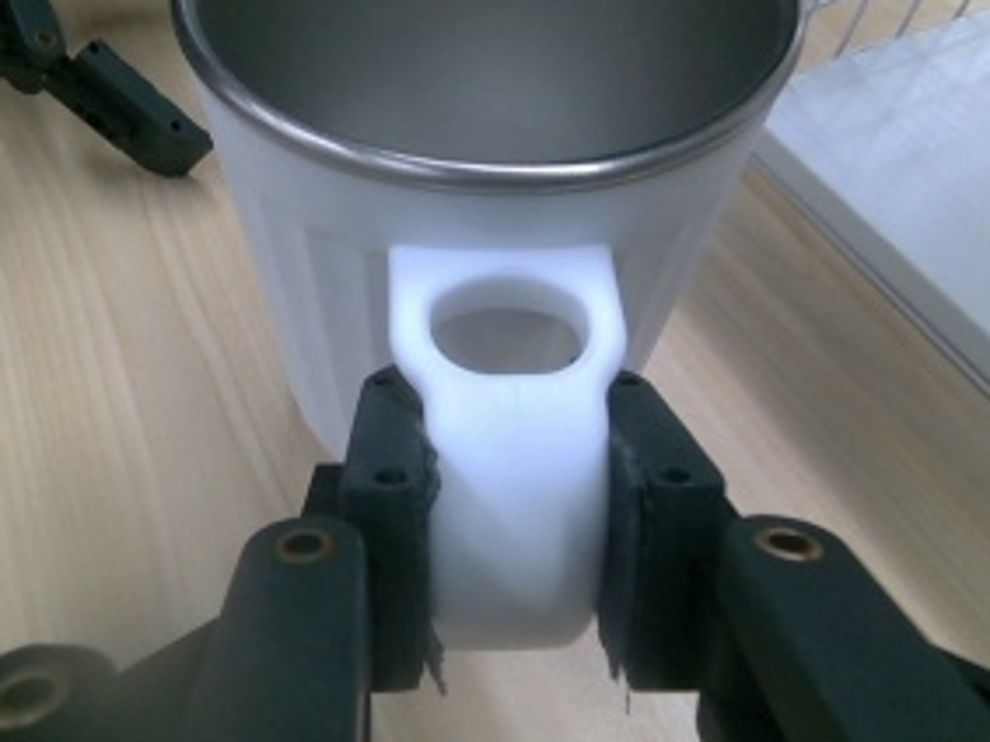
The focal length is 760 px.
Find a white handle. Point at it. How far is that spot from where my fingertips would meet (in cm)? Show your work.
Where the fingertips would meet: at (492, 421), depth ≈ 11.2 cm
White handle: at (515, 467), depth ≈ 7.5 cm
Forward = object depth - fingertip depth = 7.5 - 11.2 = -3.7 cm
Right of the fingertips ≈ -0.1 cm
Down from the fingertips ≈ 0.2 cm
Straight-line distance = √(forward² + right² + down²) = √((-3.7)² + (-0.1)² + 0.2²) = 3.7 cm
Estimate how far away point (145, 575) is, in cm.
16.5
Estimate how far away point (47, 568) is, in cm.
16.6
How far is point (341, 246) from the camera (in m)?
0.089
